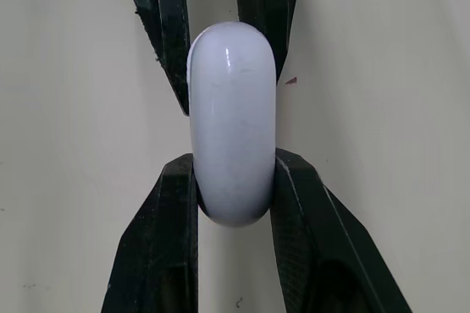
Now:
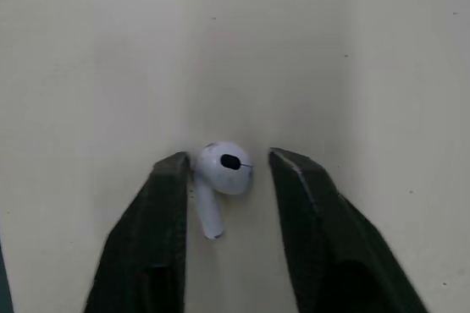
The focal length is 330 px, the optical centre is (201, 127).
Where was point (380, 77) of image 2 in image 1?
out of view
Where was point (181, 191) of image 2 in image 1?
on the gripper
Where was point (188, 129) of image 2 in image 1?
out of view
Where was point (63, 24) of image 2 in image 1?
out of view
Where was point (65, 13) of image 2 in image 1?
out of view
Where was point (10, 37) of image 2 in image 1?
out of view
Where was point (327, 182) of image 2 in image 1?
on the gripper
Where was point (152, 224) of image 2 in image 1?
on the gripper
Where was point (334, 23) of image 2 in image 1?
out of view
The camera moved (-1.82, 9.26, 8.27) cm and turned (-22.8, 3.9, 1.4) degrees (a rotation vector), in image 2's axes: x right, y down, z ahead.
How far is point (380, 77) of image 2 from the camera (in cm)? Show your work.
In image 1: out of view, so can't triangulate
Depth by eye: about 10.8 cm
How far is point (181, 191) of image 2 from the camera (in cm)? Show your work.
In image 1: it moves with the camera, so can't triangulate
Depth by eye: about 7.9 cm
